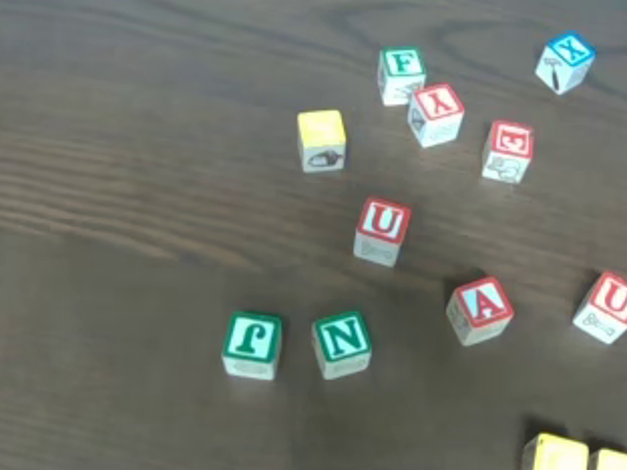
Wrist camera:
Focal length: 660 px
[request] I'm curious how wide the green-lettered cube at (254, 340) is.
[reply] 32 millimeters
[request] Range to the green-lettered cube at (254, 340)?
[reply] 383 millimeters
